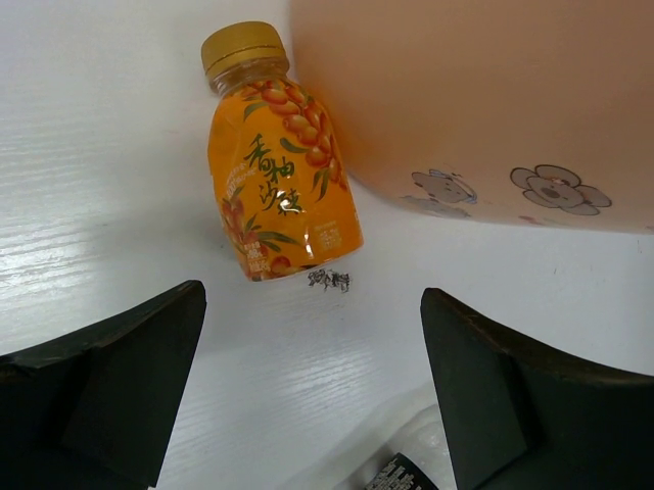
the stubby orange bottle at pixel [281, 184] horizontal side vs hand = left
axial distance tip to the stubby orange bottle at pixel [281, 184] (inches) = 2
